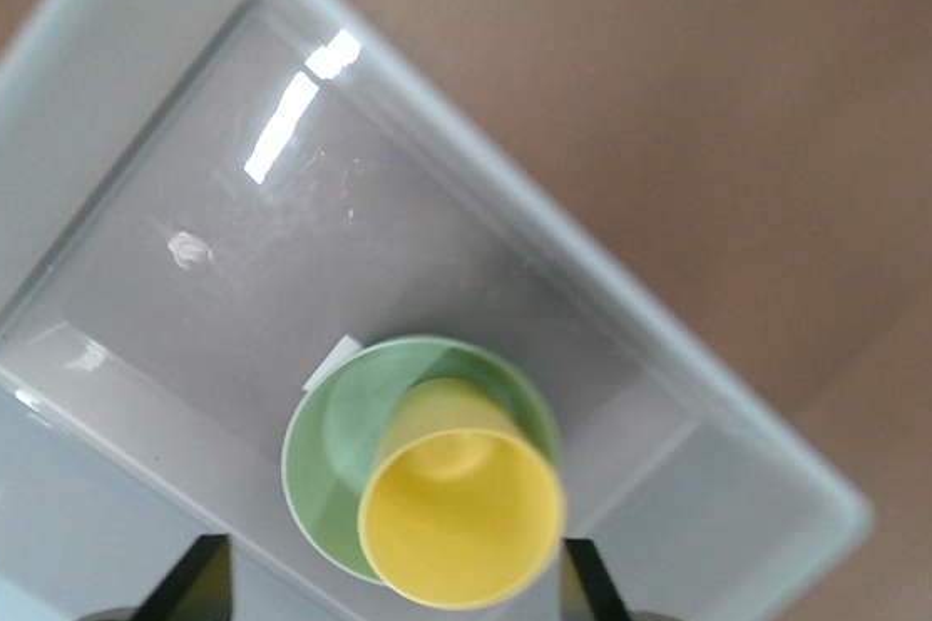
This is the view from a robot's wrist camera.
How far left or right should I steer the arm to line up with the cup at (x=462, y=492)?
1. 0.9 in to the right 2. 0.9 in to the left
1
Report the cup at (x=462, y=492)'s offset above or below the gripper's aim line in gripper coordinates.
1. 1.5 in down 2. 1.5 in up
1
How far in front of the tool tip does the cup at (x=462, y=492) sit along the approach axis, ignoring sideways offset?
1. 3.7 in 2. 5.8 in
2
